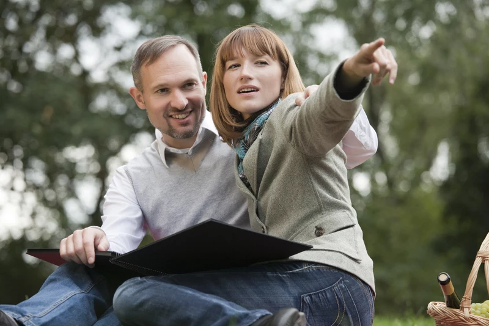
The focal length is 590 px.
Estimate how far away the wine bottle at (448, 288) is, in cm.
254.5
